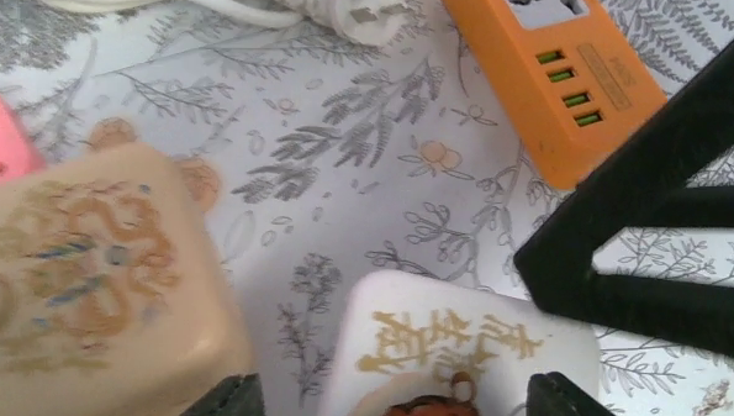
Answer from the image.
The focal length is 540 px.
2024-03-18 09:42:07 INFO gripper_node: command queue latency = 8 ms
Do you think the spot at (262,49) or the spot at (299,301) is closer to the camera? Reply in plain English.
The spot at (299,301) is closer to the camera.
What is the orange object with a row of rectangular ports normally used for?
It is normally used to supply electrical power to devices and to charge them.
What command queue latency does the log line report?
8 ms
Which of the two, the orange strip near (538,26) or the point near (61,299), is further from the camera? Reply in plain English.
I'd go with the orange strip.
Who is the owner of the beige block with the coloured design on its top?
The photo does not show who owns the beige block.
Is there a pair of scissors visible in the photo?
No, there is no pair of scissors in view.
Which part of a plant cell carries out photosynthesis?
The chloroplast
